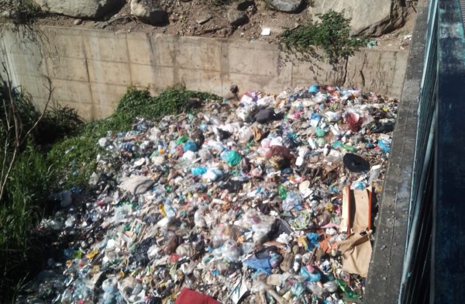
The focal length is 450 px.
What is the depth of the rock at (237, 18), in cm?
705.5
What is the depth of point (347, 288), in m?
3.852
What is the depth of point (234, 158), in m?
5.570
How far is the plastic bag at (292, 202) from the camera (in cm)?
479.7
